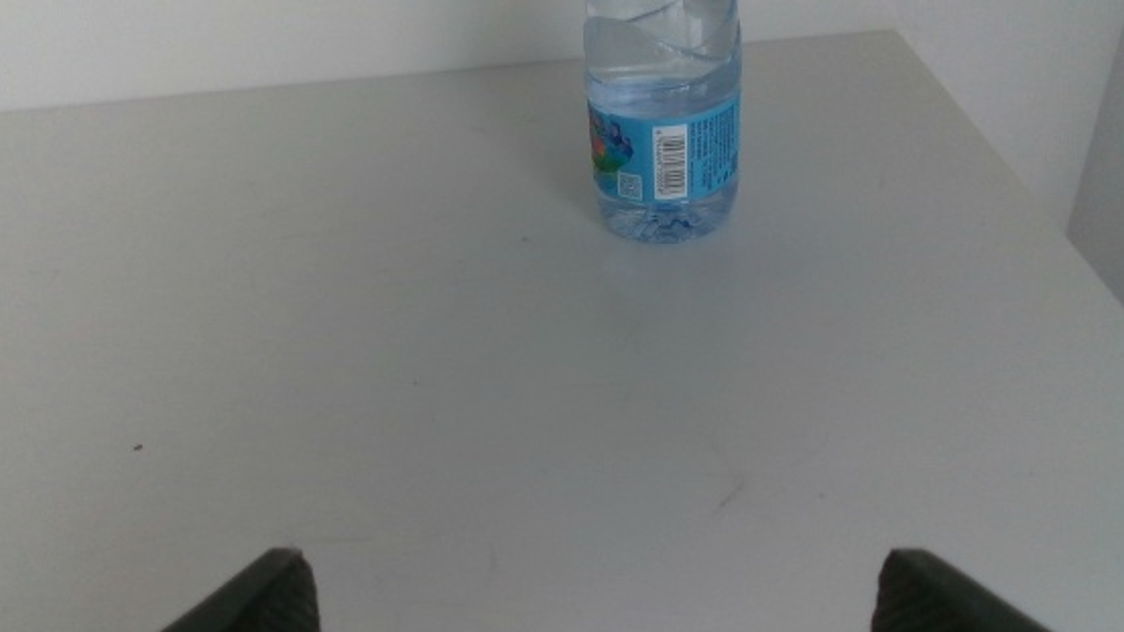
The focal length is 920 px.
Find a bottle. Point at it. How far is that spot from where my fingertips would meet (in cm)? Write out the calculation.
Where the fingertips would meet: at (599, 609), depth ≈ 11.9 cm
Bottle: at (663, 49), depth ≈ 36.0 cm
Ahead = object depth - fingertip depth = 36.0 - 11.9 = 24.1 cm
Right of the fingertips ≈ 3.8 cm
Down from the fingertips ≈ -15.5 cm
Straight-line distance = √(ahead² + right² + down²) = √(24.1² + 3.8² + (-15.5)²) = 28.9 cm
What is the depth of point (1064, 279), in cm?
36.4
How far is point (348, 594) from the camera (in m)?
0.283
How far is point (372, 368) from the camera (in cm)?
37.0
